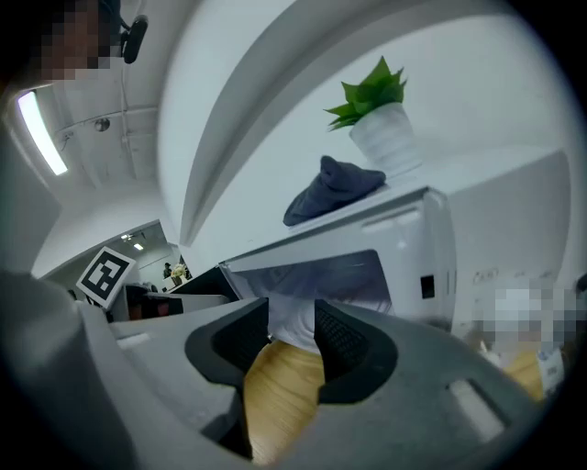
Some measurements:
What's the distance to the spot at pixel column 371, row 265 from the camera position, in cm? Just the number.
34.3
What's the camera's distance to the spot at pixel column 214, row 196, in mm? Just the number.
871
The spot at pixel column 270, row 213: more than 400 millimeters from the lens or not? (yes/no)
Yes.
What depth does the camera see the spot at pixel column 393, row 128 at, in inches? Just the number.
5.4
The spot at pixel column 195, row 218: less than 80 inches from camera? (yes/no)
Yes.
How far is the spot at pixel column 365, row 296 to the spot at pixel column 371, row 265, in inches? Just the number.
4.0
